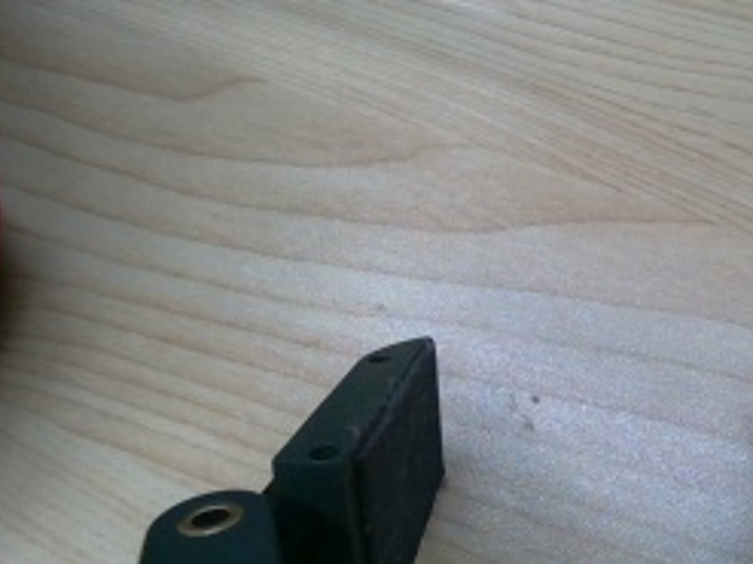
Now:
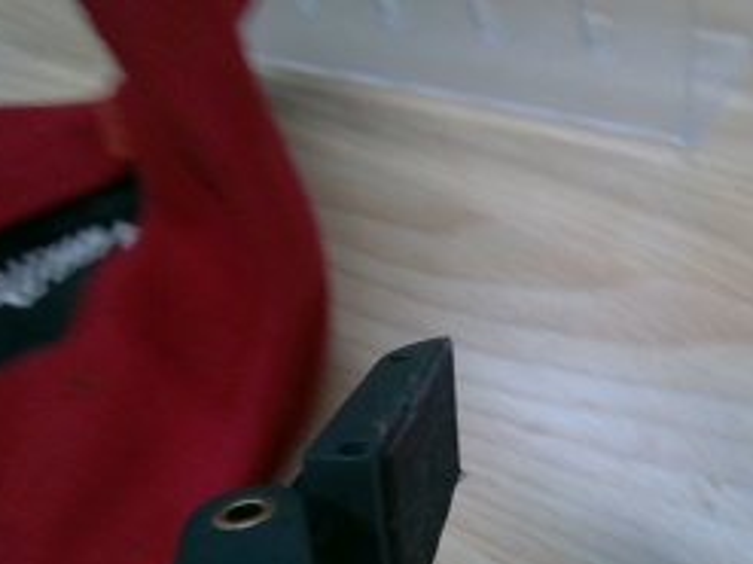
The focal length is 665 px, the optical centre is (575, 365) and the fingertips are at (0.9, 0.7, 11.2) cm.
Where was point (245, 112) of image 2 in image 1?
out of view
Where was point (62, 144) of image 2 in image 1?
out of view
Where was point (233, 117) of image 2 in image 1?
out of view
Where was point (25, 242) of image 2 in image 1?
out of view
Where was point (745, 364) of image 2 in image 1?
[577, 250]
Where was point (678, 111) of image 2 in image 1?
out of view
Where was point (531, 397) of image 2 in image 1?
[305, 304]
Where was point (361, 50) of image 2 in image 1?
out of view
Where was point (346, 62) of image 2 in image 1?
out of view
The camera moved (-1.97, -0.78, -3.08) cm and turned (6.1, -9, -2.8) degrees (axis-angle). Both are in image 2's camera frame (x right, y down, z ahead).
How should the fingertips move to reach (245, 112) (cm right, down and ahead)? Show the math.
Same point in image 1: out of view, so can't triangulate
Depth ≈ 17.6 cm
Right of the camera = (x - centre x) * depth / focal length = (245 - 575) * 17.6 / 665 = -8.7 cm
Down from the camera = (y - centre y) * depth / focal length = (112 - 365) * 17.6 / 665 = -6.7 cm
From the fingertips = (right, down, depth) - fingertips = (-8.7, -6.7, 17.6) - (0.9, 0.7, 11.2) = (-9.6, -7.4, 6.4) cm
Between the fingers? no
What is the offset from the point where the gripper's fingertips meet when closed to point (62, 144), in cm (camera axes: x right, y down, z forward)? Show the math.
Same point in image 1: out of view, so can't triangulate
Depth ≈ 23.3 cm
Right of the camera ≈ -18.2 cm
Down from the camera ≈ -7.8 cm
From the fingertips = (right, down, depth) - fingertips = (-18.2, -7.8, 23.3) - (0.9, 0.7, 11.2) = (-19.1, -8.5, 12.1) cm
Between the fingers? no
